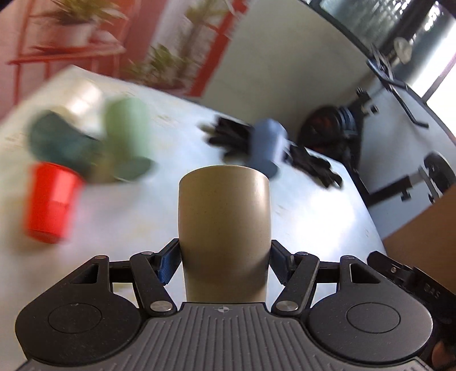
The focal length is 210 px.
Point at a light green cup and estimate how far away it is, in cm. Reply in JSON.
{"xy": [128, 128], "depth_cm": 23.1}
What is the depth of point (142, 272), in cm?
8.0
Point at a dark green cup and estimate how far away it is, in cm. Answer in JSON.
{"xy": [60, 140], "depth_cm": 18.5}
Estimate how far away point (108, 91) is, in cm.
34.7
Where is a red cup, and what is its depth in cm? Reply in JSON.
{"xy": [51, 200], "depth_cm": 14.4}
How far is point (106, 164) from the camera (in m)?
0.245
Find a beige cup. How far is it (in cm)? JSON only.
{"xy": [224, 217], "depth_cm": 11.3}
